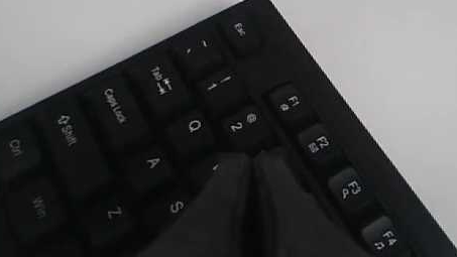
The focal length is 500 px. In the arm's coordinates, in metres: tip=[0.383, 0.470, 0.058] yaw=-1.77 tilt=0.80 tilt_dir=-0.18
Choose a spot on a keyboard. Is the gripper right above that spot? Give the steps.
Keyboard: pixel (69, 185)
Where the gripper would land: (248, 248)
Offset right in the picture ≈ -0.062 m
Offset up in the picture ≈ 0.018 m
Picture right, in the arm's axes = (cos(yaw), sin(yaw)) = (cos(-1.77), sin(-1.77)) = (-0.198, -0.980)
Picture up, in the arm's axes = (-sin(yaw), cos(yaw)) = (0.980, -0.198)
Move = offset right × picture right + offset up × picture up = -0.062 × (-0.198, -0.980) + 0.018 × (0.980, -0.198) = (0.030, 0.057) m
New position = tip + move = (0.383, 0.470) + (0.030, 0.057) = (0.413, 0.527) m
Length of the move = √(0.030² + 0.057²) = 0.064 m
Lined up (within 0.02 m)? 0.064 ≥ 0.02, so no
